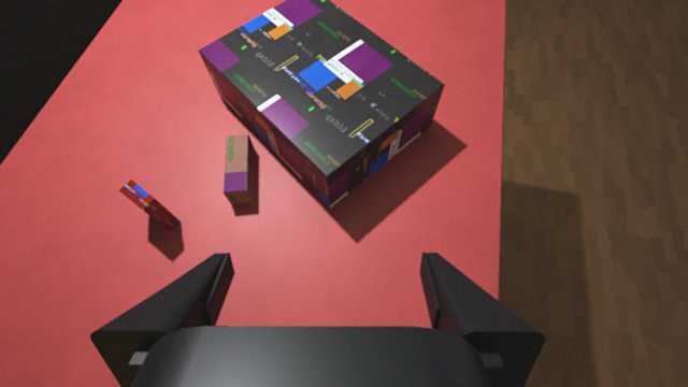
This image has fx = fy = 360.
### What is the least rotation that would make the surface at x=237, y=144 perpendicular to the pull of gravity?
0 deg

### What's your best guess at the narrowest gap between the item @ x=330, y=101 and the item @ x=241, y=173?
1.5 cm

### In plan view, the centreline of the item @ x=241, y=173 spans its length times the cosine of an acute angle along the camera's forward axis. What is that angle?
5 deg

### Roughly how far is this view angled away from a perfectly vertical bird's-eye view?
26 deg

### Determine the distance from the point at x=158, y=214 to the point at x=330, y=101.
21.2 cm

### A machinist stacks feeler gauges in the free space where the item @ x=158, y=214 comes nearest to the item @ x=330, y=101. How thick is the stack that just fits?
13.4 cm

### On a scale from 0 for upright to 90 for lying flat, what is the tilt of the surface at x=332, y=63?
90 deg

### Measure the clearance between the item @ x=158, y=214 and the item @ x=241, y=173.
5.8 cm

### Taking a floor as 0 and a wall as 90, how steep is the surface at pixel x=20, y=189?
0 deg

